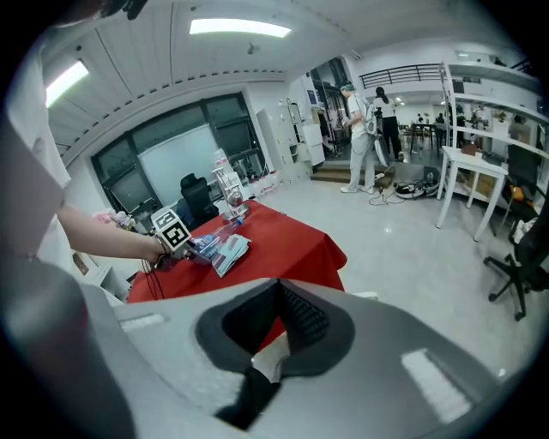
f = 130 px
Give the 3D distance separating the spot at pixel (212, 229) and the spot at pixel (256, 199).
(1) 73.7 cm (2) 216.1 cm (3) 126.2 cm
2
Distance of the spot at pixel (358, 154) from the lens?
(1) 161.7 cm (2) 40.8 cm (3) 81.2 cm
1
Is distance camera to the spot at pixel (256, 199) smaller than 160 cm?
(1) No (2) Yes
1
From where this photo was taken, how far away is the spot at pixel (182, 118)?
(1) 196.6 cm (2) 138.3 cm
1
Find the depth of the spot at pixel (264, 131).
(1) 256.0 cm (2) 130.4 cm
1
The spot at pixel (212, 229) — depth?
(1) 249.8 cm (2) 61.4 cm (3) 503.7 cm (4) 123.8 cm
2
